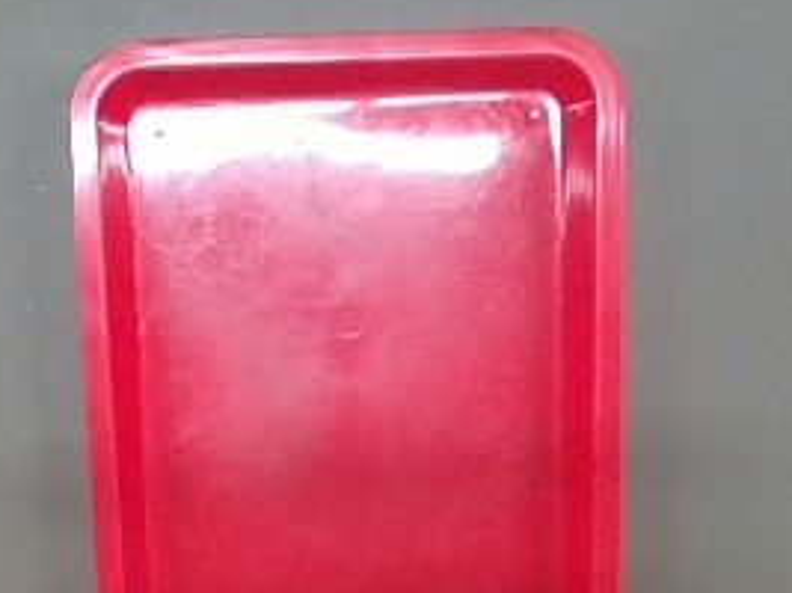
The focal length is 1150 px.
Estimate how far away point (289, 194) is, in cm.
57.8
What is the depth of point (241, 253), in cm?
58.2
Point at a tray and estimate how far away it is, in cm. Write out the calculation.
Location: (351, 238)
Edge pixels: (88, 378), (619, 361)
Span in pixels = √((619 - 88)² + (378 - 361)²) = 531 px
Actual span ≈ 26.2 cm
Distance = focal length × actual span / span in pixels = 1150 × 26.2 / 531 = 56.7 cm
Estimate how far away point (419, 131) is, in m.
0.572
